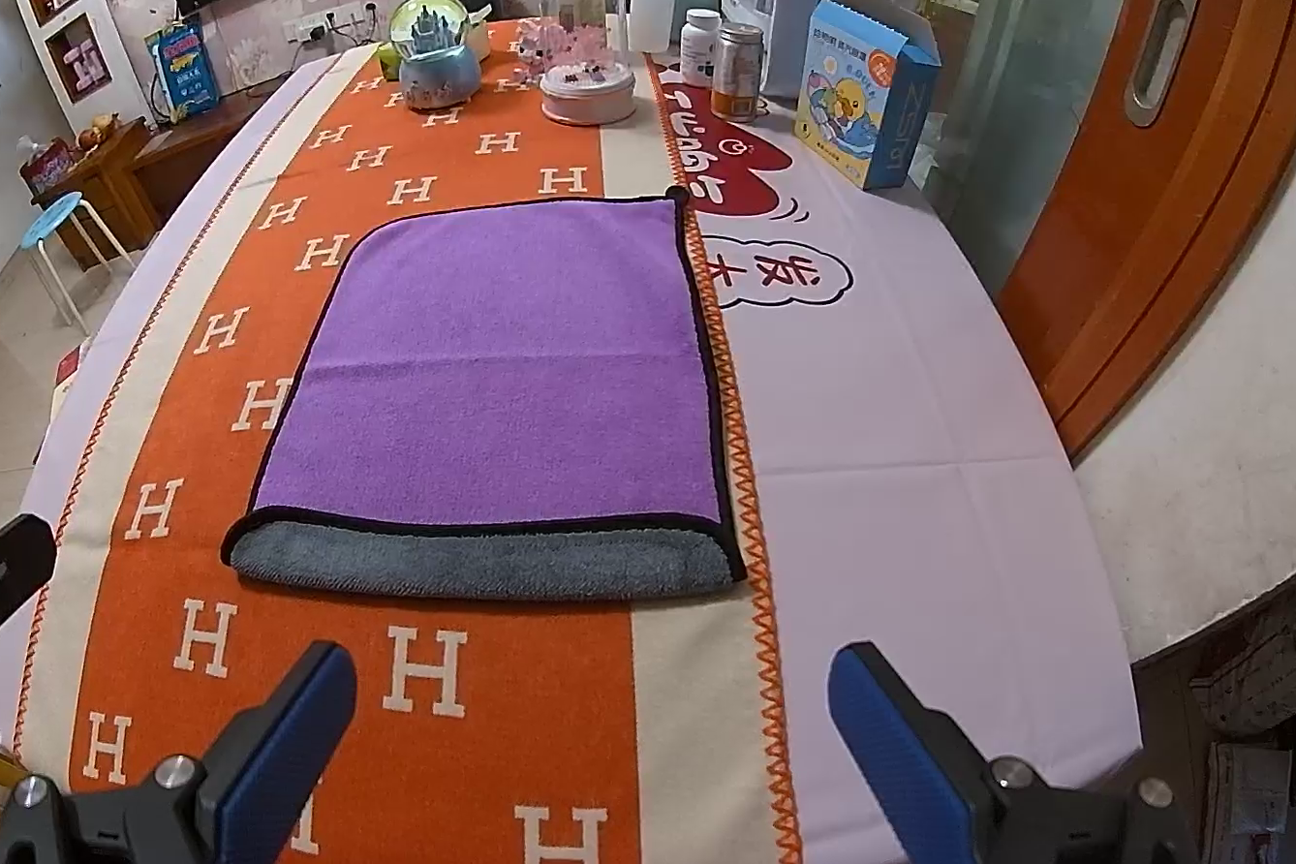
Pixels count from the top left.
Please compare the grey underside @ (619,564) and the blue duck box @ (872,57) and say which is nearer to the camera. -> The grey underside.
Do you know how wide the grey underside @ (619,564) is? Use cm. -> Approximately 3.4 cm.
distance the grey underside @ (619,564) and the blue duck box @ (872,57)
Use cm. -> Approximately 49.4 cm.
